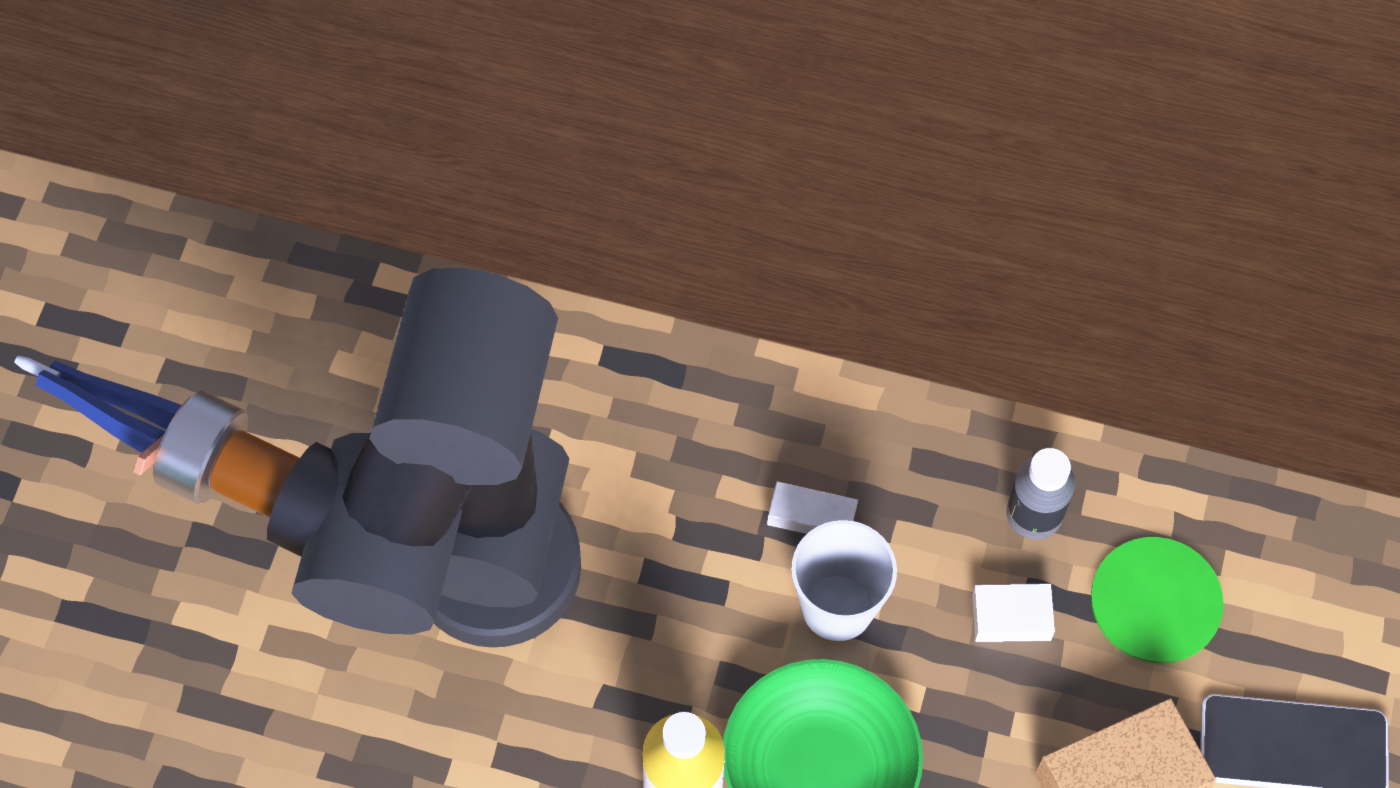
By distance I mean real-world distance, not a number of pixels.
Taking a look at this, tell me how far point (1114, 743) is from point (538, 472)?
18.71 inches

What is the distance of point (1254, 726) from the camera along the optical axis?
2023 millimetres

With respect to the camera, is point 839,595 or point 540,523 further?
point 839,595

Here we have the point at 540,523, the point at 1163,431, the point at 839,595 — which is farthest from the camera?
the point at 1163,431

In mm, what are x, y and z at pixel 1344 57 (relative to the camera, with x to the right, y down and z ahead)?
(741, -387, 3033)

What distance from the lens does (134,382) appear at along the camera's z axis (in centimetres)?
213.9

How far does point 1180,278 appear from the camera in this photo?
9.562 feet

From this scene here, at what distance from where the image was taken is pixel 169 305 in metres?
2.168

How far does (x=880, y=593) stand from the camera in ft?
6.646

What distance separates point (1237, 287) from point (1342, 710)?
95.8cm

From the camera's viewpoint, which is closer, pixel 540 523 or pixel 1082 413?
pixel 540 523

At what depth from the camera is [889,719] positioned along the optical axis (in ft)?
6.595

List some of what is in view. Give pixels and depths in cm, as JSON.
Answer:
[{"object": "box", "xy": [807, 508], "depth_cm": 207.9}, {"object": "coaster", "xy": [1157, 600], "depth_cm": 206.8}]

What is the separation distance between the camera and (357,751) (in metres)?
2.015

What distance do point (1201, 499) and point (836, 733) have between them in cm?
35.5

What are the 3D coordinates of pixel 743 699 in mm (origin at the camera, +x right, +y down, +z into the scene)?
(33, 231, 1997)

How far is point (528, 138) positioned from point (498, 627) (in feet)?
3.497

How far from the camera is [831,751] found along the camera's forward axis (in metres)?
2.015
